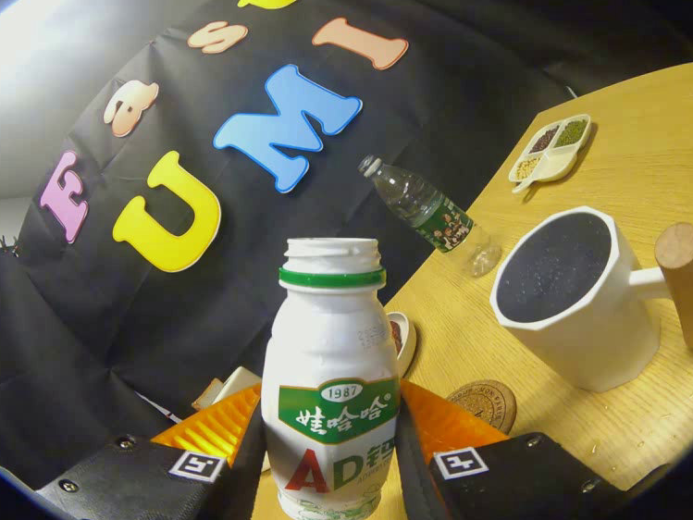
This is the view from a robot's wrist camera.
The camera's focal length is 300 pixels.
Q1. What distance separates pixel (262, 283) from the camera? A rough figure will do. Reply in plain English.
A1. The camera sees pixel (262, 283) at a depth of 30 inches.

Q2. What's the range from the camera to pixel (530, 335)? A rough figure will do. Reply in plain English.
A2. The distance between the lens and pixel (530, 335) is 4 inches.

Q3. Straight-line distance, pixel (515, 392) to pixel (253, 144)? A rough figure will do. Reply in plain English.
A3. The distance separating pixel (515, 392) and pixel (253, 144) is roughly 32 inches.

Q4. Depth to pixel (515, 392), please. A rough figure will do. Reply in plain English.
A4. Pixel (515, 392) is at a depth of 6 inches.

